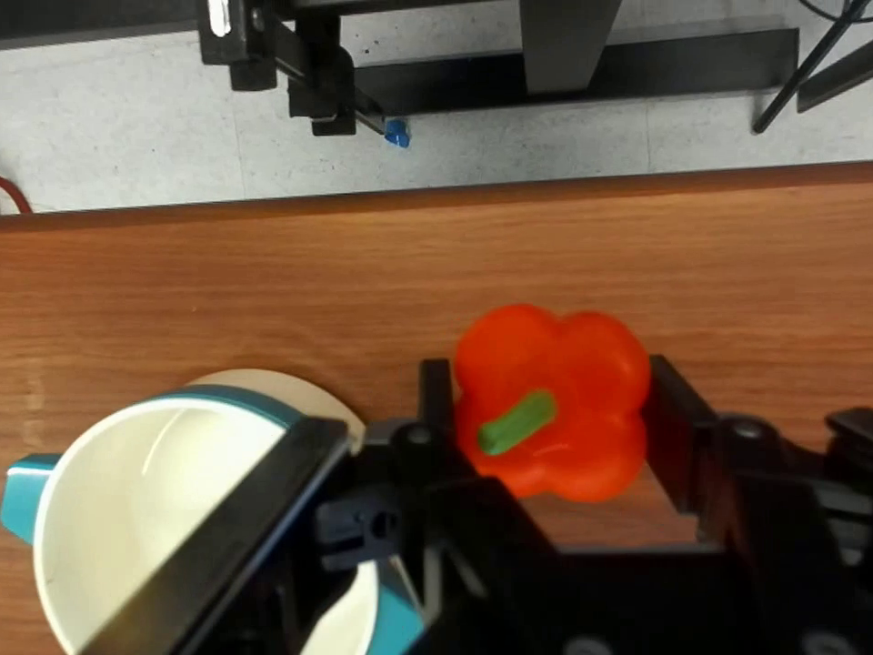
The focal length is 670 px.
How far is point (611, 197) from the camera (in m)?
0.258
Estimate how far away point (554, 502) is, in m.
0.284
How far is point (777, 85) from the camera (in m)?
0.851
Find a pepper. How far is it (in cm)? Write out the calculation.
Position in the image: (550, 371)
Edges: (544, 491), (555, 316)
Size in the image = sqrt((555 - 544)^2 + (491 - 316)^2) = 175 px
Real size ≈ 4.2 cm
Depth = focal length * real size / size in the image = 670 * 4.2 / 175 = 16.1 cm
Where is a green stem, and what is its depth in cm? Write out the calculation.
Position in the image: (506, 430)
Edges: (480, 448), (553, 397)
Size in the image = sqrt((553 - 480)^2 + (448 - 397)^2) = 89 px
Real size ≈ 2.0 cm
Depth = focal length * real size / size in the image = 670 * 2.0 / 89 = 15.1 cm
